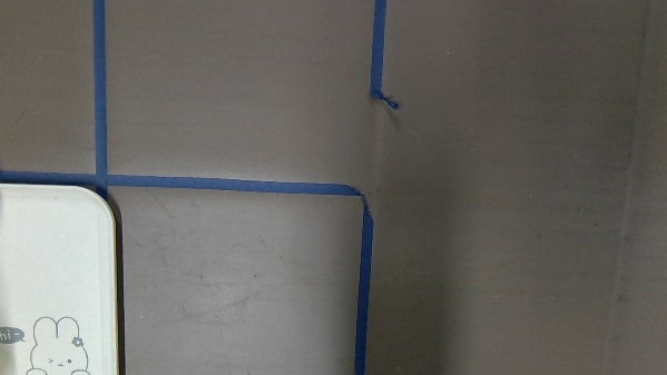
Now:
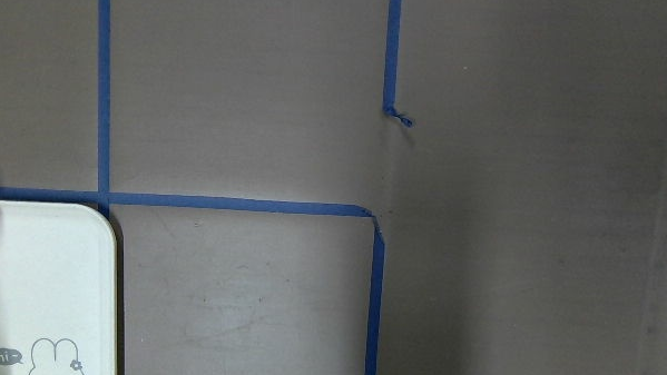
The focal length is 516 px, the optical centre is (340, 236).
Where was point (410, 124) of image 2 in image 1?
[396, 106]
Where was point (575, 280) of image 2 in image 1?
[551, 253]
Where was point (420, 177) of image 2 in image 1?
[406, 157]
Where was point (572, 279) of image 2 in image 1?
[549, 252]
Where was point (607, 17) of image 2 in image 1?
[581, 4]
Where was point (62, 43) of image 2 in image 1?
[58, 29]
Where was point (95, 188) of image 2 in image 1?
[93, 171]
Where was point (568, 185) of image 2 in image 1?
[545, 164]
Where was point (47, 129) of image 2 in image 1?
[44, 113]
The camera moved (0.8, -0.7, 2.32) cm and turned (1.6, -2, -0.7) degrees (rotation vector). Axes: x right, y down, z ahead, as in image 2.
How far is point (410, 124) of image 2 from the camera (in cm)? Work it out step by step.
Match in image 1: (396, 106)
Lens distortion: small
With the camera's turn undone = (396, 106) rotated by (-1.6, 2, 0.7) degrees = (415, 121)
Disparity in x = 415 - 410 = 5 px, too small to triangulate
Estimated depth ≈ 43.6 cm
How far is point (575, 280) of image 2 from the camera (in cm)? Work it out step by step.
Match in image 1: (551, 253)
Lens distortion: small
With the camera's turn undone = (551, 253) rotated by (-1.6, 2, 0.7) degrees = (572, 271)
Disparity in y = 271 - 280 = -9 px, too small to triangulate
Estimated depth ≈ 45.4 cm
